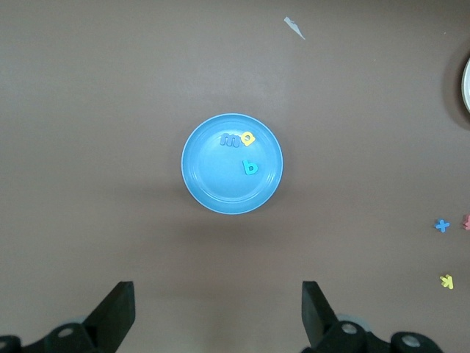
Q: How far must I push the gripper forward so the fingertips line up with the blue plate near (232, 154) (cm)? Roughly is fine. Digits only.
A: 41
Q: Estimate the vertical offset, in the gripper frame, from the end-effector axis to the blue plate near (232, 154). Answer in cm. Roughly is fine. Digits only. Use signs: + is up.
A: 8
